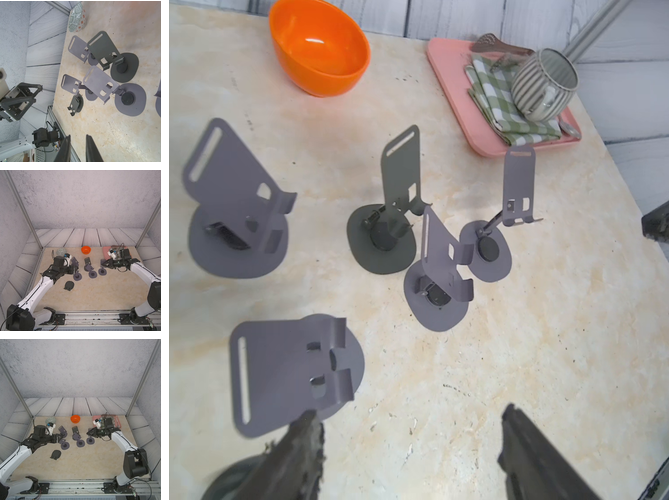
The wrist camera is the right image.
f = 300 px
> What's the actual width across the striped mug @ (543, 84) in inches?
3.7 inches
